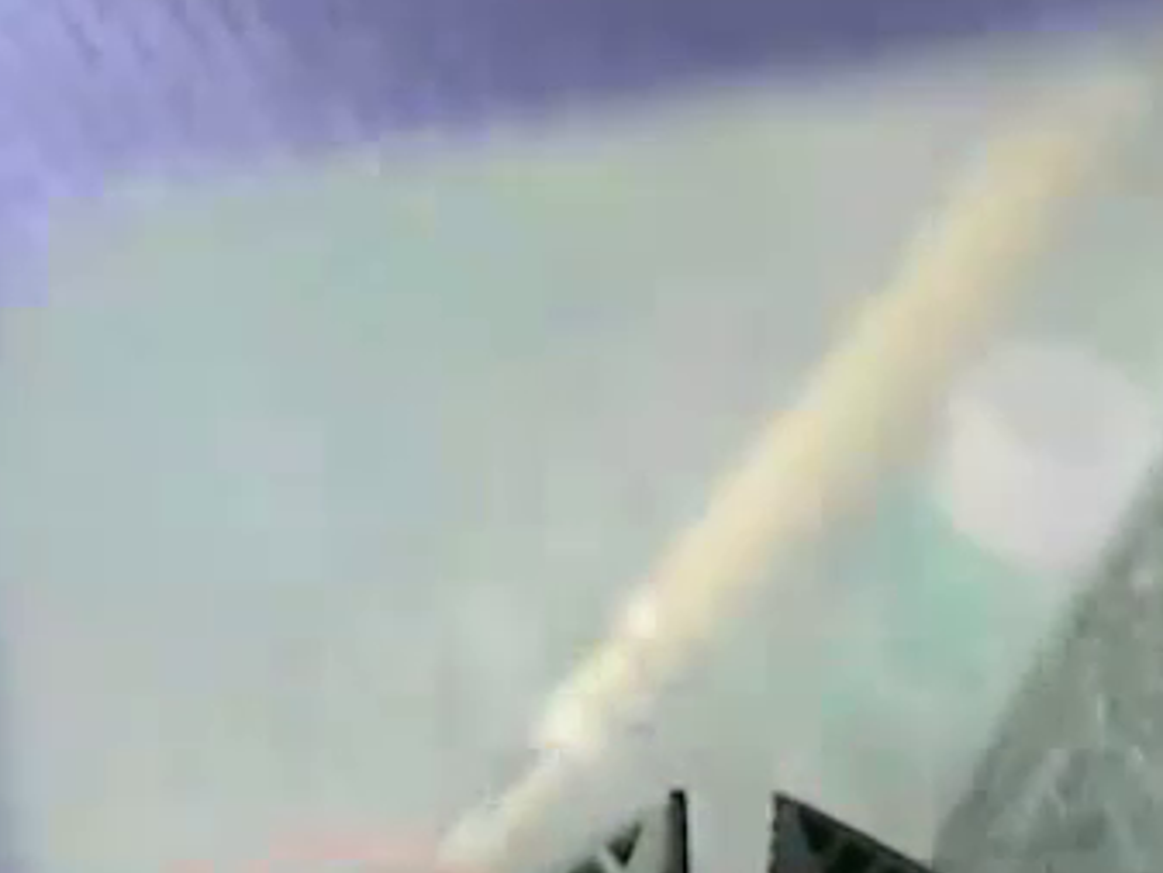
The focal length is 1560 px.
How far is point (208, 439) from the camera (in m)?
0.315
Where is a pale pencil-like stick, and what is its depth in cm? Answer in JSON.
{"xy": [826, 446], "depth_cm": 31.0}
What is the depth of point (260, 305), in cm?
32.6
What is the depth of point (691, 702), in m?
0.291
